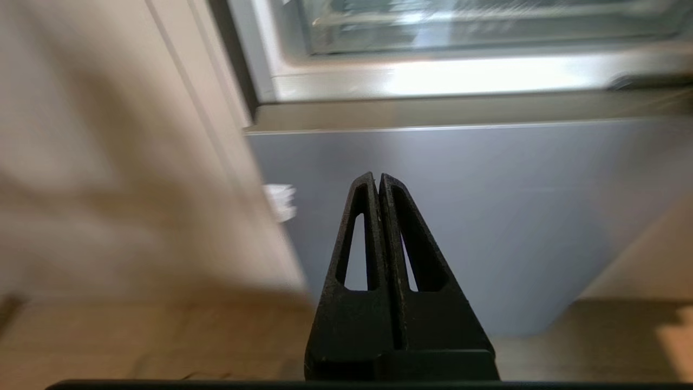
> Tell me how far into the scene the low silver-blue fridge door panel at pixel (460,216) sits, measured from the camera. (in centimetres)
about 56.2 cm
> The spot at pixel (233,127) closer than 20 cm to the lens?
no
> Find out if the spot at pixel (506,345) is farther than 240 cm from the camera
no
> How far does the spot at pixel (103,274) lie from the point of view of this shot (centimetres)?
about 100.3 cm
